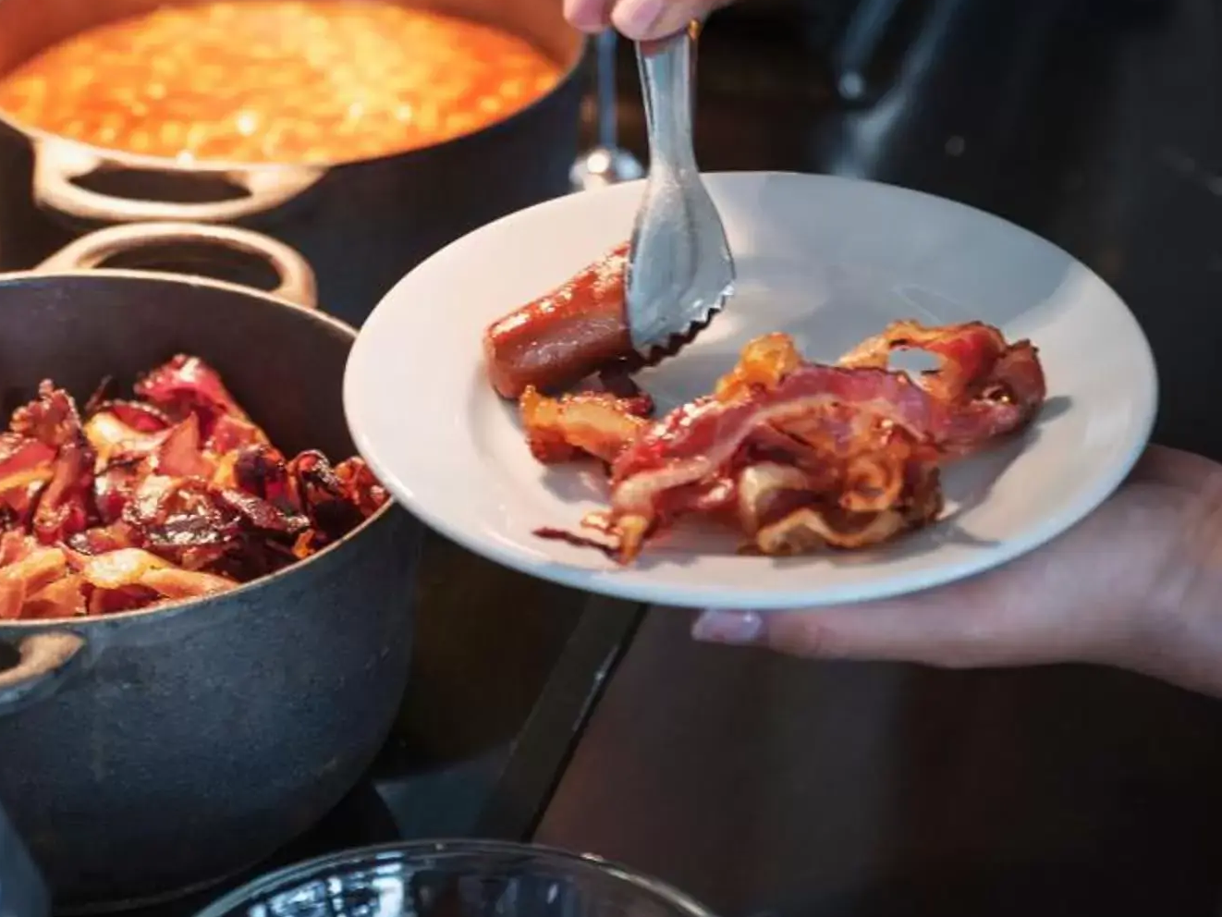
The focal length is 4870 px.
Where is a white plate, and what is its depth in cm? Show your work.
Position in the image: (776, 289)
Endpoints: (344, 395), (1154, 367)
Size in pixels = √((1154 − 344)² + (395 − 367)²) = 810 px
True size ≈ 26.4 cm
Depth = focal length × true size ÷ size in pixels = 4870 × 26.4 ÷ 810 = 158.7 cm
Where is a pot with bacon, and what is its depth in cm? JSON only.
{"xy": [56, 567], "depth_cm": 151.7}
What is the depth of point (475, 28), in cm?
195.6
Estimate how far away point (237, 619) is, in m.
1.467
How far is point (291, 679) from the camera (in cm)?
148.8
